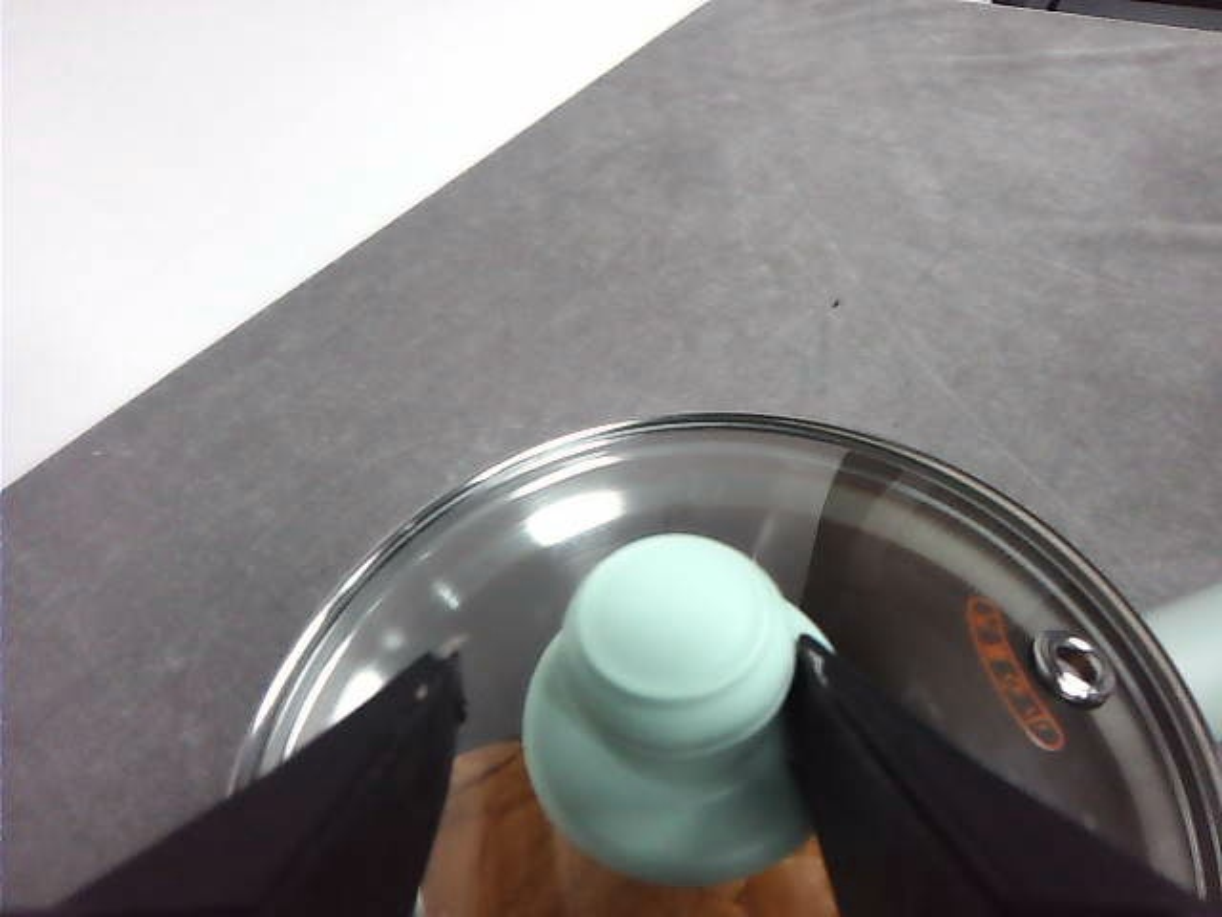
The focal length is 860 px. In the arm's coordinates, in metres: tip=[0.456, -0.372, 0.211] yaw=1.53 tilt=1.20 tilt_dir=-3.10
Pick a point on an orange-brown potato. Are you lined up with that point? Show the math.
Orange-brown potato: at (501, 841)
Where the gripper would land, going straight down: (632, 667)
Error right in the picture ≈ -0.027 m
Error up in the picture ≈ -0.009 m
Picture right, in the arm's axes = (cos(yaw), sin(yaw)) = (cos(1.53), sin(1.53)) = (0.041, 0.999)
Picture up, in the arm's axes = (-sin(yaw), cos(yaw)) = (-0.999, 0.041)
Move = error right × picture right + error up × picture up = -0.027 × (0.041, 0.999) + (-0.009) × (-0.999, 0.041) = (0.008, -0.027) m
Goal = tip + move = (0.456, -0.372) + (0.008, -0.027) = (0.464, -0.399) m
Distance to move = √(0.008² + (-0.027)²) = 0.028 m
Lined up (within 0.02 m)? 0.028 ≥ 0.02, so no
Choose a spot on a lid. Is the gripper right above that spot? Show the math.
Lid: at (917, 575)
Where the gripper would land, going straight down: (632, 667)
Error right in the picture ≈ 0.050 m
Error up in the picture ≈ 0.040 m
Picture right, in the arm's axes = (cos(yaw), sin(yaw)) = (cos(1.53), sin(1.53)) = (0.041, 0.999)
Picture up, in the arm's axes = (-sin(yaw), cos(yaw)) = (-0.999, 0.041)
Move = error right × picture right + error up × picture up = 0.050 × (0.041, 0.999) + 0.040 × (-0.999, 0.041) = (-0.038, 0.052) m
Goal = tip + move = (0.456, -0.372) + (-0.038, 0.052) = (0.418, -0.320) m
Distance to move = √((-0.038)² + 0.052²) = 0.064 m
Lined up (within 0.02 m)? 0.064 ≥ 0.02, so no
